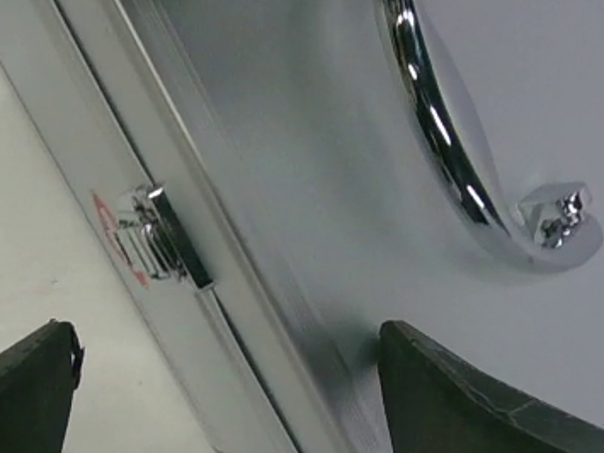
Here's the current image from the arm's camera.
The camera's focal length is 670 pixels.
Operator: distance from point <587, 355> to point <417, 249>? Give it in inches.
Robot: 2.5 in.
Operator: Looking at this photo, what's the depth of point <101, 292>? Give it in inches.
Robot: 10.9 in.
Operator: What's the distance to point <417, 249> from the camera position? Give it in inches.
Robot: 6.2 in.
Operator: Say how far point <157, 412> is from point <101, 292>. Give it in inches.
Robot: 2.3 in.
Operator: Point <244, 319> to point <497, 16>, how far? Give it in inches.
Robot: 3.7 in.
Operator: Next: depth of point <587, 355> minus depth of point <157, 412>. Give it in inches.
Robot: -4.1 in.
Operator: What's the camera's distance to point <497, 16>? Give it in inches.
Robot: 6.6 in.
